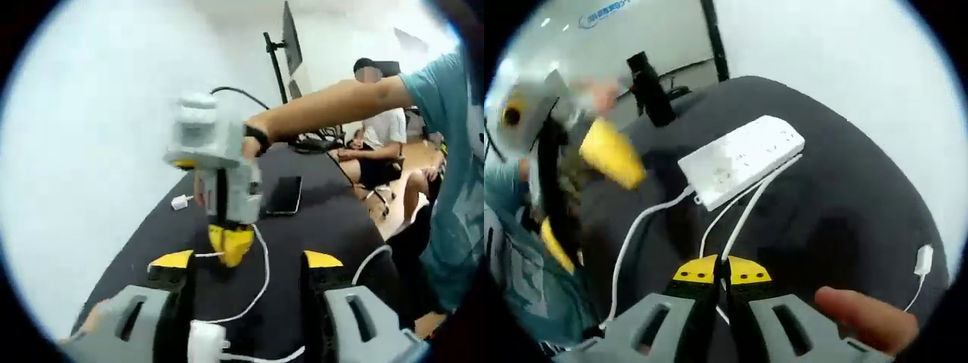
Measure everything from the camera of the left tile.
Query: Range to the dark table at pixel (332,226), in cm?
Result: 27.2 cm
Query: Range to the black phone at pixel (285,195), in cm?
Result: 41.3 cm
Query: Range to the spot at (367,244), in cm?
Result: 20.4 cm
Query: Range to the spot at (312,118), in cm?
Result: 22.5 cm
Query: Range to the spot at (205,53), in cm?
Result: 112.3 cm
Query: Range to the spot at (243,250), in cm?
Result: 17.9 cm
